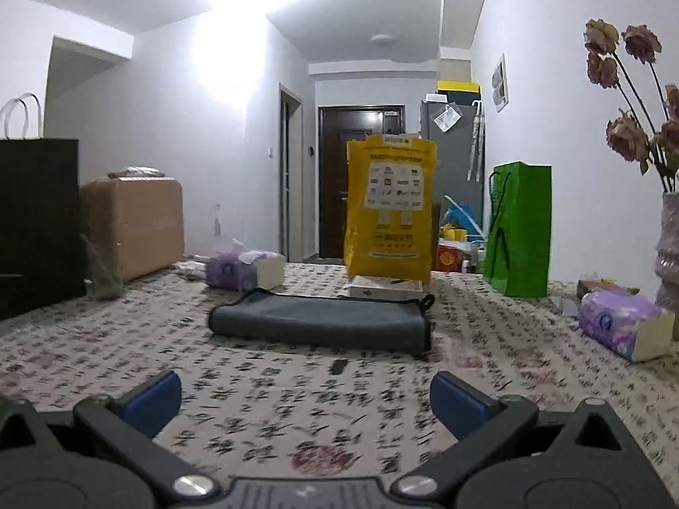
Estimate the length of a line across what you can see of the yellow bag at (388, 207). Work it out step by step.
Actual size ≈ 18.1 cm
Edge pixels: (347, 206), (431, 209)
Size in the image = √((431 - 347)² + (209 - 206)²) = 84 px
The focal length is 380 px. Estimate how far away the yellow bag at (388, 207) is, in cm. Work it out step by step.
Depth = focal length × actual size / size in the image = 380 × 18.1 / 84 = 81.9 cm
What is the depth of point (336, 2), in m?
2.776
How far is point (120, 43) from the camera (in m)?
2.942
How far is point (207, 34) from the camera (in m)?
2.894
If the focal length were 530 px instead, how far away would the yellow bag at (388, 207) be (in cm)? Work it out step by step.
Depth = focal length × actual size / size in the image = 530 × 18.1 / 84 = 114.2 cm
